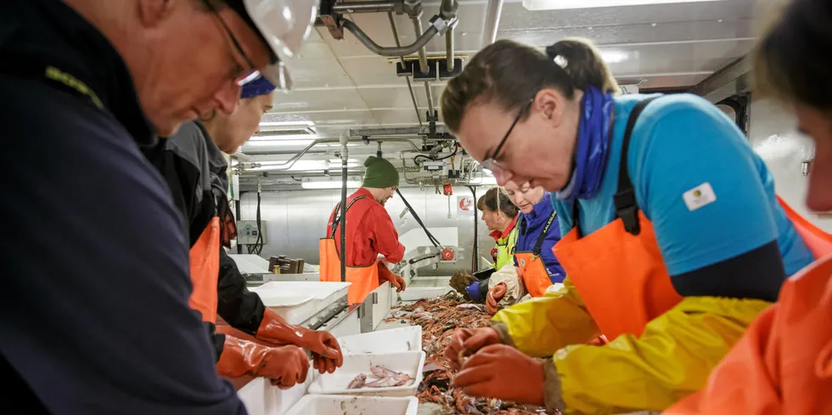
Input: Which object has the greater depth, the orange rubber glove at column 263, row 361 or the white sorting box at column 364, row 366?
Output: Of the orange rubber glove at column 263, row 361 and the white sorting box at column 364, row 366, the more distant from the viewpoint is the white sorting box.
